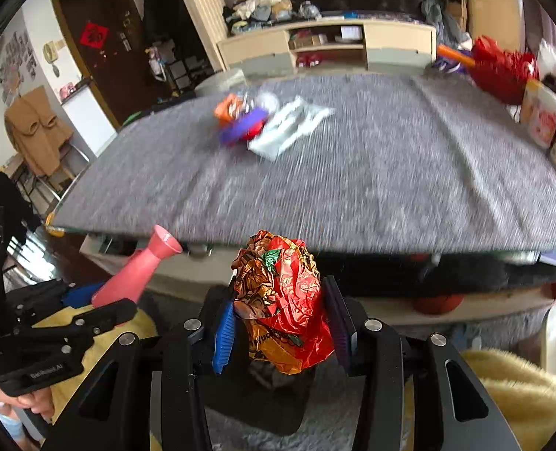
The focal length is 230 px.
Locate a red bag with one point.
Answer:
(502,69)

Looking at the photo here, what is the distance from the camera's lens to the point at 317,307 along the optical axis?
100mm

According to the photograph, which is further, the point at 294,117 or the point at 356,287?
the point at 356,287

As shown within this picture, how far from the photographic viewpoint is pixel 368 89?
0.31 metres

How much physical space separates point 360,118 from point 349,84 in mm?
138

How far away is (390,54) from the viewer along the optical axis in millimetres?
1000

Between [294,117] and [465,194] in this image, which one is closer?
[465,194]

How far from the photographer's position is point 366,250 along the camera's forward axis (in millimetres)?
154

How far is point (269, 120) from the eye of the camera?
0.825ft

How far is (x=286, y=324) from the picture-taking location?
9.1 centimetres

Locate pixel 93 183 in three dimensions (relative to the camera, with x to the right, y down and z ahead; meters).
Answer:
(-0.417, -0.096, 0.381)

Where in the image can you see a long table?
(355,176)

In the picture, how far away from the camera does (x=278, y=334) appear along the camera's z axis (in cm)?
9.4

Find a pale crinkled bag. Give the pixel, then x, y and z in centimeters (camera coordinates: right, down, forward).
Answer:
[288, 126], at (1.3, -11.9, 25.5)

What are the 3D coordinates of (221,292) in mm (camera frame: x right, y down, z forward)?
(-26, 31, 99)

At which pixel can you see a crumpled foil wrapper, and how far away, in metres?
(281, 301), 0.092 metres

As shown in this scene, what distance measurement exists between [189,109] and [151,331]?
52.3 centimetres

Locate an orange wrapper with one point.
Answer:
[227, 108]

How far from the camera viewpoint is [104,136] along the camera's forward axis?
135.1cm

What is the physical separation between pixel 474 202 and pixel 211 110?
44.3 centimetres

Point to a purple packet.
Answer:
(244, 126)

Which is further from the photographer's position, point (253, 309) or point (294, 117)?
point (294, 117)

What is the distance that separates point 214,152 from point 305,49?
1435 mm
